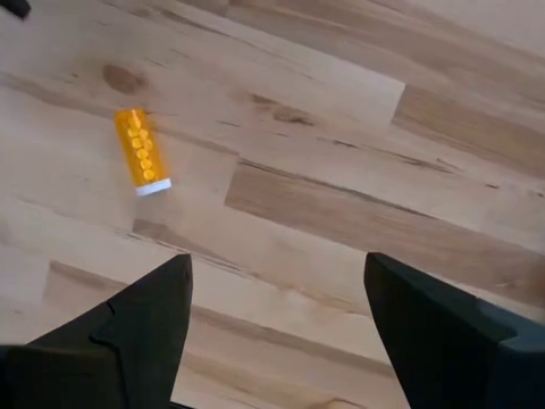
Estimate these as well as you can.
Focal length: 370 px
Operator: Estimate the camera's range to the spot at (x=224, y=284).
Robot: It's about 0.299 m away.
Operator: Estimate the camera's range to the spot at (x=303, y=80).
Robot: It's about 0.276 m away.
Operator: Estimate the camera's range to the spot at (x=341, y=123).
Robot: It's about 0.283 m away.
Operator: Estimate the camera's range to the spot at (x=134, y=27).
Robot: It's about 0.260 m away.
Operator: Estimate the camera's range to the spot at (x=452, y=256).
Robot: It's about 0.308 m away.
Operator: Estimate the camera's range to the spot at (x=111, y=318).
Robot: It's about 0.065 m away.
